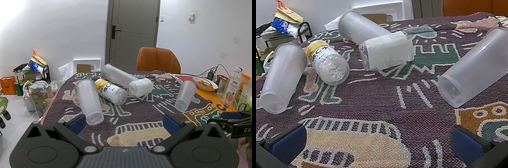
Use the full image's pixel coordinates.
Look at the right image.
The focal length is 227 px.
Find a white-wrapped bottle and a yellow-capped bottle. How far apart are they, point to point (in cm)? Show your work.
White-wrapped bottle: pixel (388, 52), depth ≈ 44.7 cm
Yellow-capped bottle: pixel (329, 65), depth ≈ 44.0 cm
Gap in the image plane ≈ 12.0 cm
Depth gap = 44.7 - 44.0 = 0.7 cm
Distance = √(gap in the image plane² + depth gap²) = √(12.0² + 0.7²) = 12.0 cm
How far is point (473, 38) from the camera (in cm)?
53.3
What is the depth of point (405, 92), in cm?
39.4
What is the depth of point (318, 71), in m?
0.451
